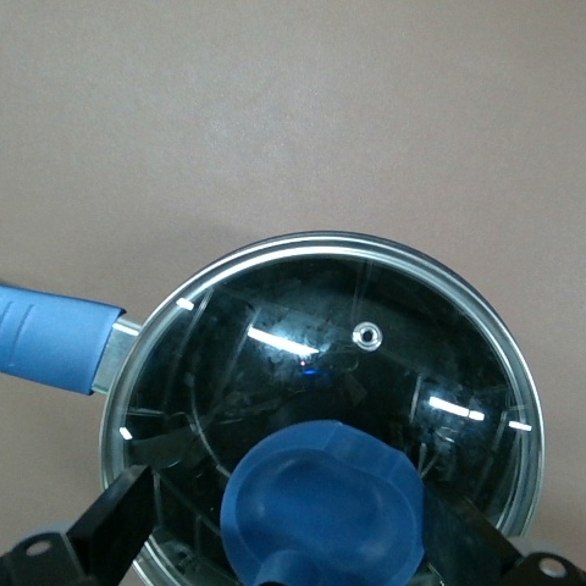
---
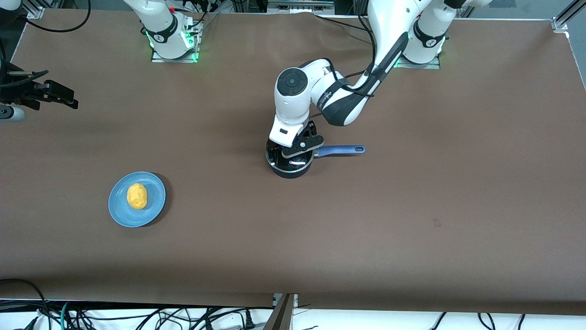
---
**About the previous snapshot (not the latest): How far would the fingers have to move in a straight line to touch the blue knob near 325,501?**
2.9 cm.

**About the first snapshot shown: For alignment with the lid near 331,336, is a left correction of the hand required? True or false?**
False.

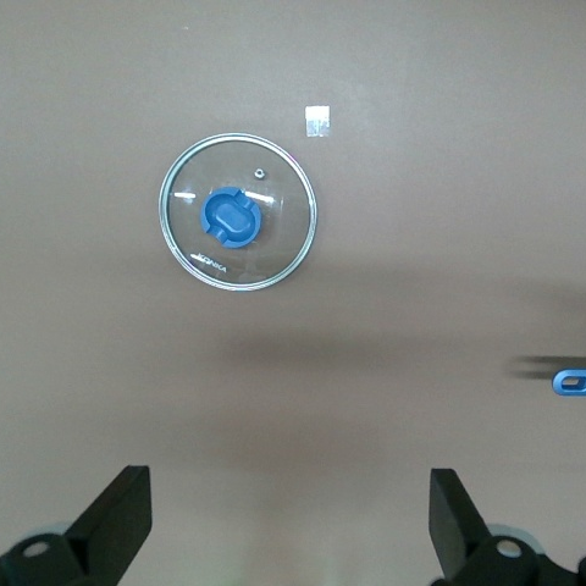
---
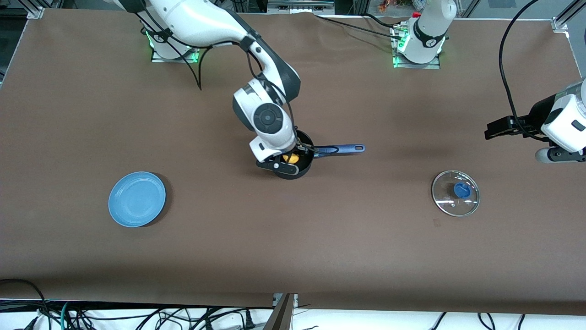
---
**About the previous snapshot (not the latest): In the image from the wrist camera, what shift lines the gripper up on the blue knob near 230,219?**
8.2 cm to the left and 11.4 cm up.

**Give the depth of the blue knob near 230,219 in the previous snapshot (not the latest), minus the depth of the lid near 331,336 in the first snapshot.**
30.1 cm.

